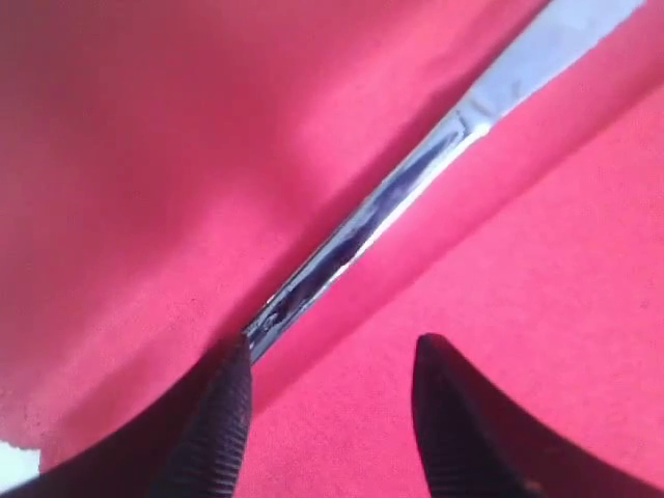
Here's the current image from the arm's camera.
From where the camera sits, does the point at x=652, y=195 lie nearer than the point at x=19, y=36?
Yes
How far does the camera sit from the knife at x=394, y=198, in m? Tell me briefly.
Maybe 0.142 m.
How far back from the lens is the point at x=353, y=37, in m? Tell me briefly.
Around 0.140 m.
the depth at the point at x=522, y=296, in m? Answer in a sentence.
The camera is 0.139 m from the point at x=522, y=296.
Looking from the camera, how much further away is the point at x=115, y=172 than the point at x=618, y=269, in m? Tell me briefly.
0.022 m behind.
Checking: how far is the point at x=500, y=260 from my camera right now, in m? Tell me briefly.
Estimated at 0.139 m.
